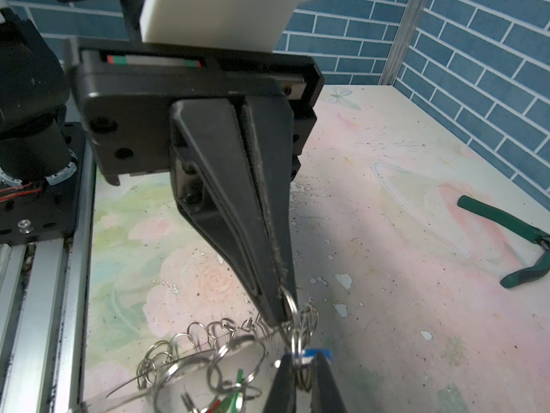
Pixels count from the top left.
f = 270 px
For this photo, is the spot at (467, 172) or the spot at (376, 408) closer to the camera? spot at (376, 408)
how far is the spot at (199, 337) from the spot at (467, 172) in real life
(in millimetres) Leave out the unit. 544
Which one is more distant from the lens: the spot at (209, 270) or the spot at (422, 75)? spot at (422, 75)
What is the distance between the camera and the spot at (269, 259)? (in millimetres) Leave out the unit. 97
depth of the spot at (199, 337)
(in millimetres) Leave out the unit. 249
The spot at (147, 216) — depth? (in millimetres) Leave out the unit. 335
